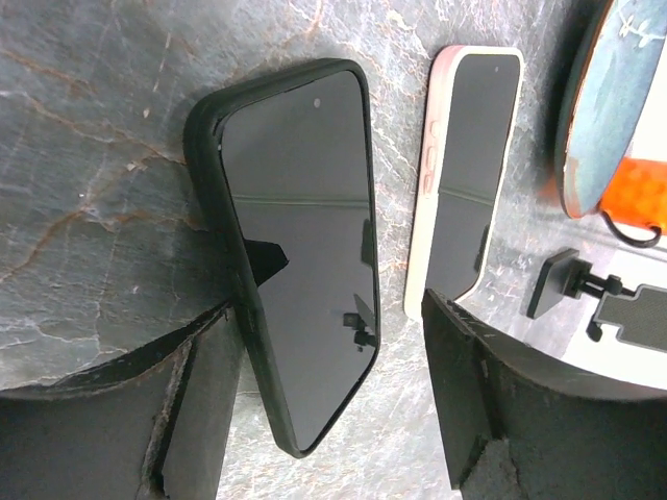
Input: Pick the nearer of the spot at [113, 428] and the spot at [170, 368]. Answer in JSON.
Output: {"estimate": "spot at [113, 428]"}
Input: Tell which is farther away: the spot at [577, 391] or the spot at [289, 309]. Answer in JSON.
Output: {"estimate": "spot at [289, 309]"}
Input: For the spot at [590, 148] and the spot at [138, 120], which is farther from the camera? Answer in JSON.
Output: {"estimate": "spot at [590, 148]"}
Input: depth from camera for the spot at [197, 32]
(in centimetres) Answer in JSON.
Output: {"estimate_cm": 11}
